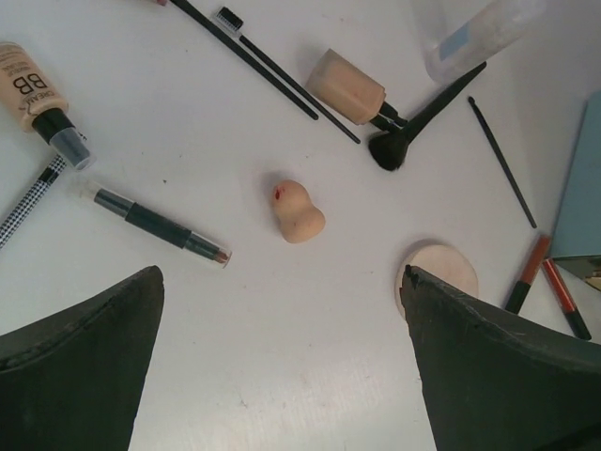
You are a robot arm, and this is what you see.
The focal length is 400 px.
Depth-wise, point <136, 94> exceeds point <15, 430> by 26.2 centimeters.
Of point <509, 417> and point <236, 294>, the one sitting further away is point <236, 294>.
The range from the camera to point <192, 379> is 31.5 centimeters.
Of point <599, 68> and point <263, 200>, the one in front from the camera's view is point <263, 200>.
